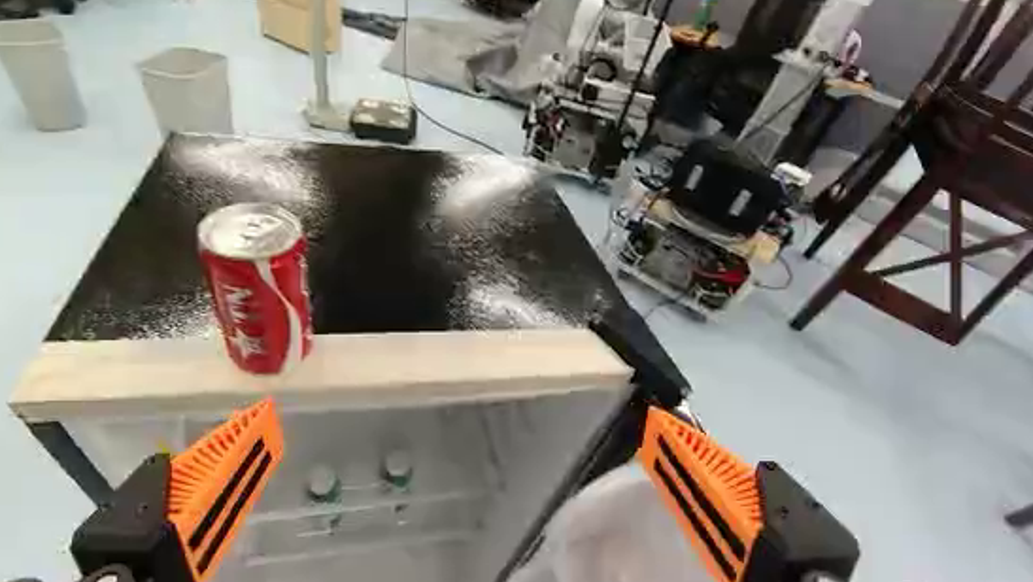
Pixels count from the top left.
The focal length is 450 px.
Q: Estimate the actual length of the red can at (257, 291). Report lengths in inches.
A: 4.5 inches.
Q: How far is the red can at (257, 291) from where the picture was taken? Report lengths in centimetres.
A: 27.0 centimetres.
